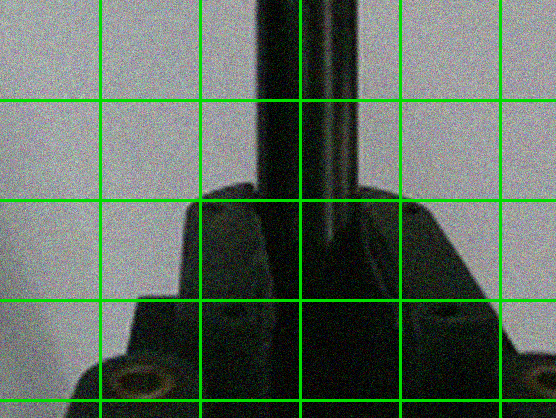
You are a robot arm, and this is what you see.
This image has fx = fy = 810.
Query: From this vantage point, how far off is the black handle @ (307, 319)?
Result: Roughly 8.1 cm.
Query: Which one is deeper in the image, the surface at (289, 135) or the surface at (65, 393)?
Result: The surface at (65, 393), by depth.
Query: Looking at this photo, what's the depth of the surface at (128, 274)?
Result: The camera is 18.3 cm from the surface at (128, 274).
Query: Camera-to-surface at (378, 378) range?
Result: The depth is 7.6 cm.
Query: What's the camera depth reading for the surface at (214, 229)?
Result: Maybe 8.3 cm.
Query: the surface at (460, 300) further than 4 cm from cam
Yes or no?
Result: Yes.
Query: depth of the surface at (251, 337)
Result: Roughly 6.6 cm from the viewpoint.
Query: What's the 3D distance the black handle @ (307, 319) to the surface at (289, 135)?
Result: My estimate is 1.8 cm.
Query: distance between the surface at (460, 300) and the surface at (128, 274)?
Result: I'd say 12.2 cm.
